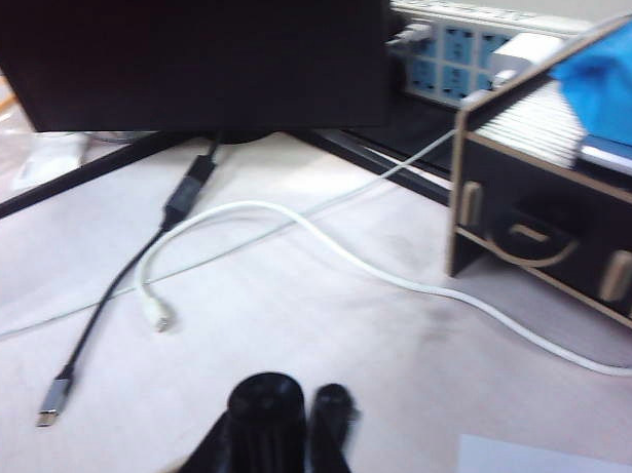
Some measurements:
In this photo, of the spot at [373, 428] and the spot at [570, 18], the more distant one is the spot at [570, 18].
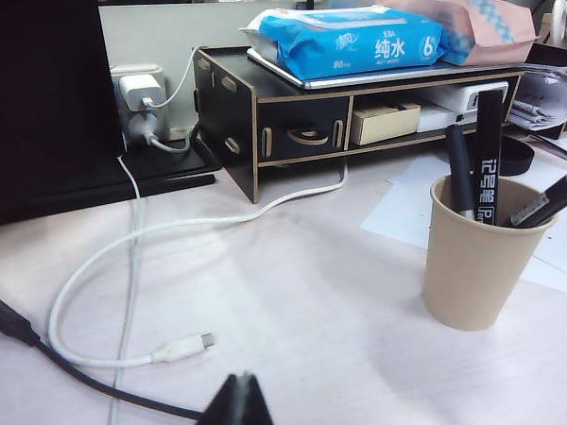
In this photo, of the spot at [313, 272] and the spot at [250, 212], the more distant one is the spot at [250, 212].
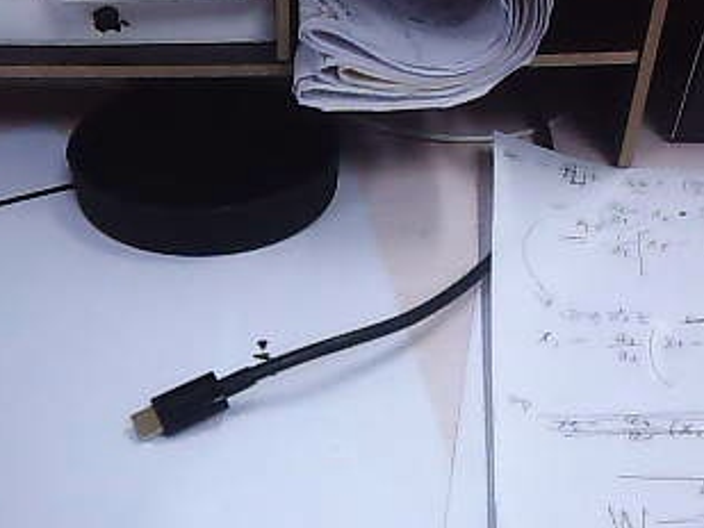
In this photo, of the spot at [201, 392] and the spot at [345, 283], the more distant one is the spot at [345, 283].
